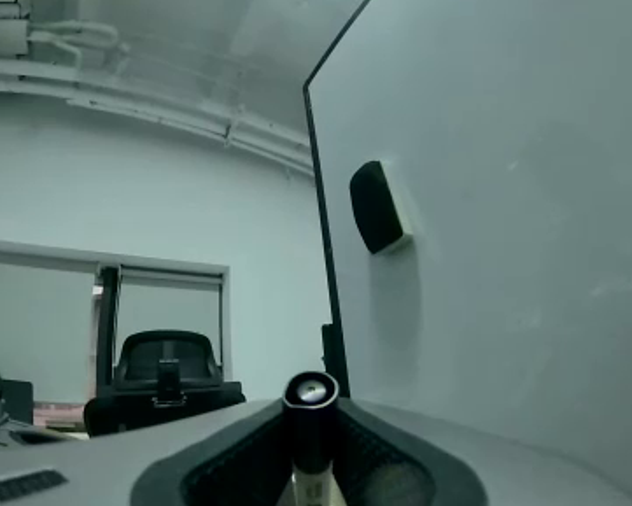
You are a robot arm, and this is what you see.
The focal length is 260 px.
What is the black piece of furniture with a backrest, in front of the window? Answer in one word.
Chair
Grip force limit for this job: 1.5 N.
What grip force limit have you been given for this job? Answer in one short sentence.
The grip force limit is 1.5 N.
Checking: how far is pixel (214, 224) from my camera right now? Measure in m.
I'd estimate 1.91 m.
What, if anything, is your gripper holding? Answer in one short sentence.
My gripper is holding a marker-like cylinder with a black end.
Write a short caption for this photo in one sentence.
A gripper holds a dark-tipped cylindrical object near a whiteboard with an eraser on it, in a room with white walls.
